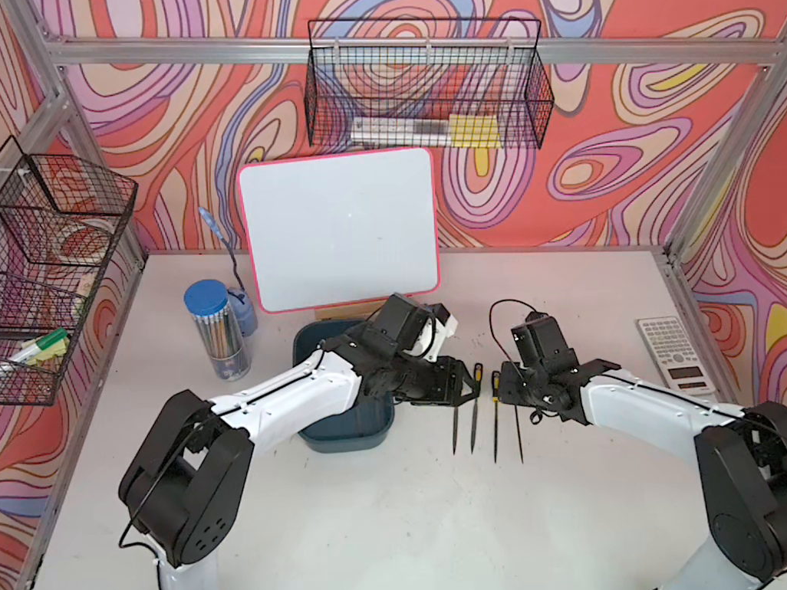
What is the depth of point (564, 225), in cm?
121.2
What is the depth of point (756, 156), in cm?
100.4
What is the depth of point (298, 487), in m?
0.913
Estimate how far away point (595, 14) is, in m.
0.894
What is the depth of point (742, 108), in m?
1.000
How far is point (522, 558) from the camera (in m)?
0.832
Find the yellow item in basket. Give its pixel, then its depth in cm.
(461, 126), 92.3 cm
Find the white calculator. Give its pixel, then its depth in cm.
(666, 339), 106.4 cm
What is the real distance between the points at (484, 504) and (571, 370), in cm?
29.0
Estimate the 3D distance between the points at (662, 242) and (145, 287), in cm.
113.7
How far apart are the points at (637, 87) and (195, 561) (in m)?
0.995
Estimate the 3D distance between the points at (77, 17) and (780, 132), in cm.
116.6
